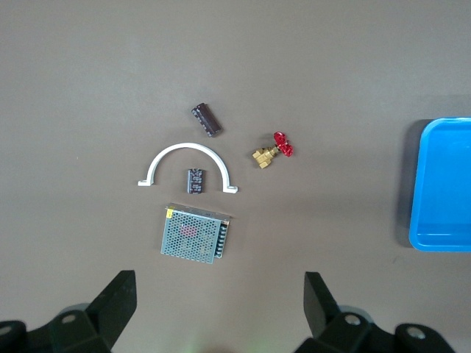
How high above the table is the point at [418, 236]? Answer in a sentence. It's 1.6 cm up.
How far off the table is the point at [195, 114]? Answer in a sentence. It's 1.8 cm up.
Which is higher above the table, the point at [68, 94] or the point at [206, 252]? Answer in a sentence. The point at [206, 252] is higher.
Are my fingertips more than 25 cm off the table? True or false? True.
